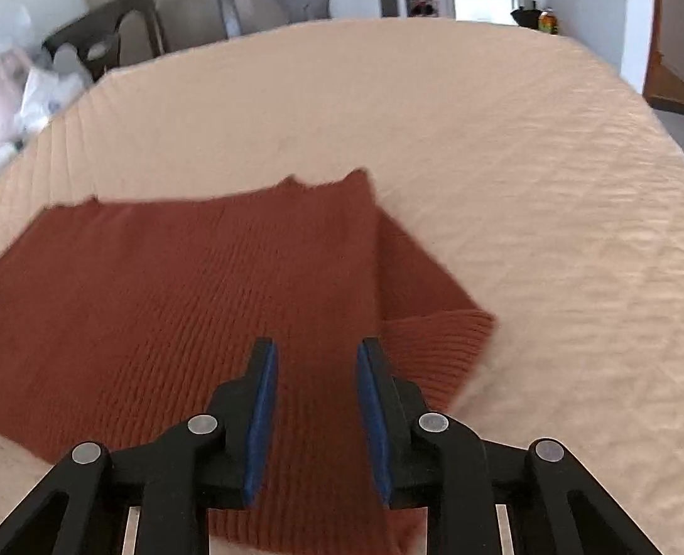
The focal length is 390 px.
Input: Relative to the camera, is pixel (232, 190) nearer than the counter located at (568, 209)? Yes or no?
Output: no
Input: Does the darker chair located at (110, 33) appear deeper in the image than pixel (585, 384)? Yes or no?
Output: yes
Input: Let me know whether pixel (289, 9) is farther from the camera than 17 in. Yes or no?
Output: yes
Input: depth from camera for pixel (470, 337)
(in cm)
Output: 14.7 cm
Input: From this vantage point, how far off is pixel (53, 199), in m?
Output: 0.323 m
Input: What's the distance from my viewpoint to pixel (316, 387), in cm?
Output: 14.0 cm
